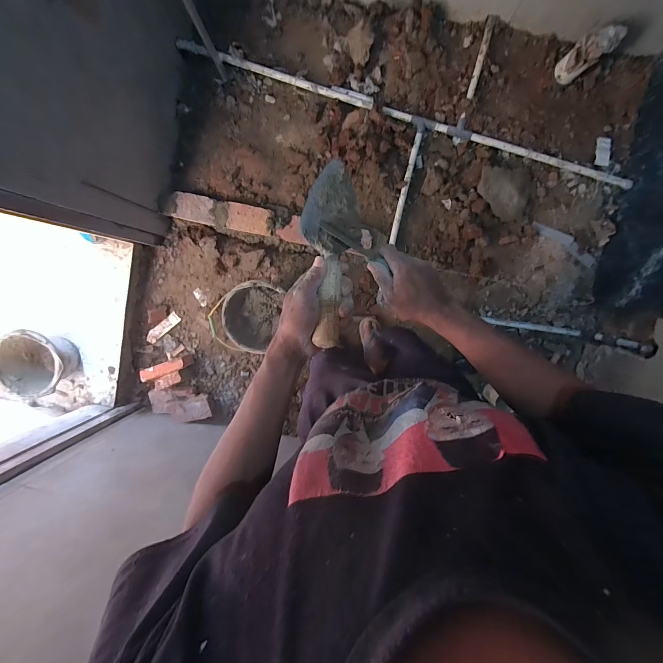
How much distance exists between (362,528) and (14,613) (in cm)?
73.9

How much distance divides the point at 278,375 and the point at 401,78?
1.407 m

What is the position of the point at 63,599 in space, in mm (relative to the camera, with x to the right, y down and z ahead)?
(-470, 470, 600)

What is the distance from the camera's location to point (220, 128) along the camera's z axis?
1.308 meters

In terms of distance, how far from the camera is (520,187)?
1297 millimetres

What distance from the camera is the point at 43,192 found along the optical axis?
0.927 metres

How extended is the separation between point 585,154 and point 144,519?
80.75 inches

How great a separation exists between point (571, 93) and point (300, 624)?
1859 mm

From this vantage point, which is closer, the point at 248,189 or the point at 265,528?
the point at 265,528

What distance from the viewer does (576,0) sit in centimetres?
106.1

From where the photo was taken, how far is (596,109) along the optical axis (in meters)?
1.237

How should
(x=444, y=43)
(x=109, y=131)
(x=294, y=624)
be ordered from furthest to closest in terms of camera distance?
(x=444, y=43) → (x=109, y=131) → (x=294, y=624)

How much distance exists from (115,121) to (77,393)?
1.072 m

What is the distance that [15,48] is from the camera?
0.758 m

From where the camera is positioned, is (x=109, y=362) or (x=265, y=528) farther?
(x=109, y=362)

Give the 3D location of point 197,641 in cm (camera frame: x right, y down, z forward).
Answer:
(-7.2, 16.7, 18.2)

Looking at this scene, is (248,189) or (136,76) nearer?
(136,76)

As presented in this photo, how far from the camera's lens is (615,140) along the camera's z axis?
126.7cm

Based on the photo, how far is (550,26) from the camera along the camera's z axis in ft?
3.809

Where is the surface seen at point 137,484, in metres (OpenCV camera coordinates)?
(-0.623, 0.491, 1.079)

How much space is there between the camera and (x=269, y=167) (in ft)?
4.417

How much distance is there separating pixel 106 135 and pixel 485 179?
133.1cm

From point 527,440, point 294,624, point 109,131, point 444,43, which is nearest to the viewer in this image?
point 294,624
